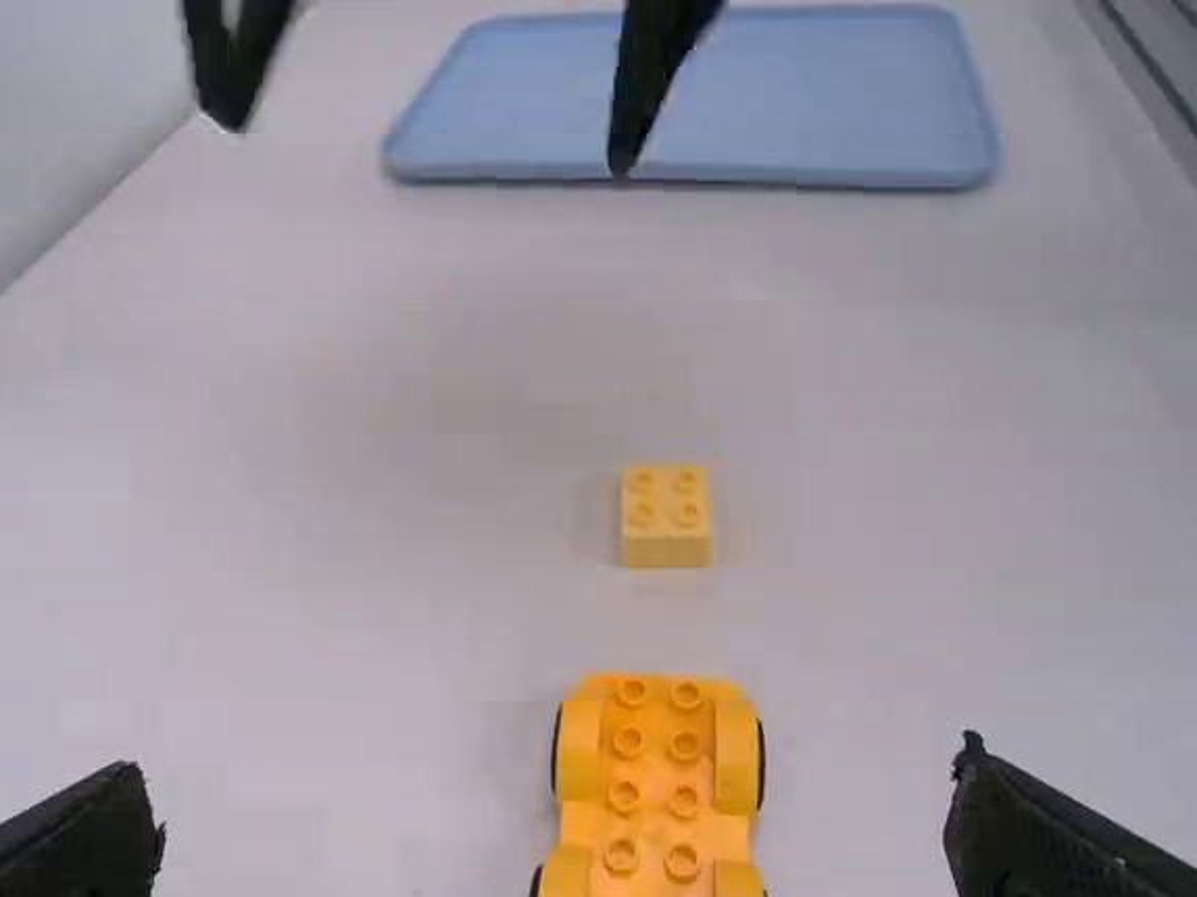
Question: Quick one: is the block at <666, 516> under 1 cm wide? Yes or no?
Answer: no

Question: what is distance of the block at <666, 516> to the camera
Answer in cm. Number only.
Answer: 30

